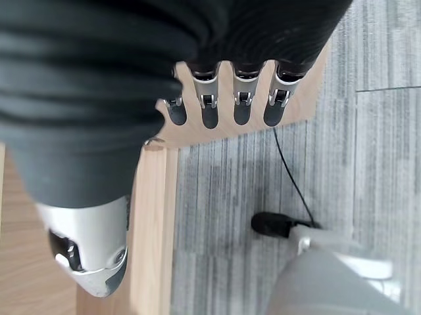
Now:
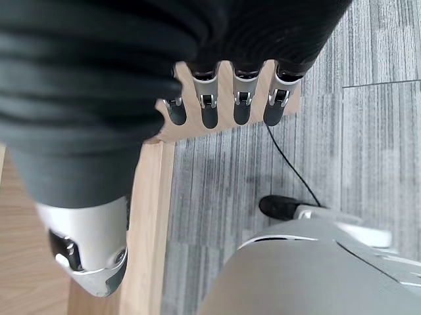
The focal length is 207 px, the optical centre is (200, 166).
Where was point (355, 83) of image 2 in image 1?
[370, 87]
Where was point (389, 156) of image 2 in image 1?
[404, 166]
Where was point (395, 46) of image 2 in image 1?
[413, 48]
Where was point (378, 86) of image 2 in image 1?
[394, 91]
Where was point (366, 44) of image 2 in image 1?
[381, 44]
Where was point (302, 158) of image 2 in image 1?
[313, 167]
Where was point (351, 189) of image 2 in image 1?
[364, 200]
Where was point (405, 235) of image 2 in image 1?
[418, 247]
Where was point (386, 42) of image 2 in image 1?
[403, 43]
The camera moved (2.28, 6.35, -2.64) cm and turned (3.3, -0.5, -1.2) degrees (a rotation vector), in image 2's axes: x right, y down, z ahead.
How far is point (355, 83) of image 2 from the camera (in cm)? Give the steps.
Same point in image 1: (370, 87)
Lens distortion: small
With the camera's turn undone = (370, 87) rotated by (-3.3, 0.5, 1.2) degrees = (371, 103)
Disparity in y = 103 - 83 = 20 px
Pixels from centre = 103 - 166 = -63 px
Depth = (focal length * move down - pixels from centre * move ahead) / disparity = (207 * 6.35 - (-63) * (-2.64)) / 20 = (1314.45 - 166.32) / 20 = 1148.13 / 20 = 57.4 cm
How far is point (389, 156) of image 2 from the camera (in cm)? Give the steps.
Same point in image 1: (404, 166)
Lens distortion: small
With the camera's turn undone = (404, 166) rotated by (-3.3, 0.5, 1.2) degrees = (408, 182)
Disparity in y = 182 - 156 = 26 px
Pixels from centre = 182 - 166 = 16 px
Depth = (focal length * move down - pixels from centre * move ahead) / disparity = (207 * 6.35 - 16 * (-2.64)) / 26 = (1314.45 - (-42.24)) / 26 = 1356.69 / 26 = 52.2 cm
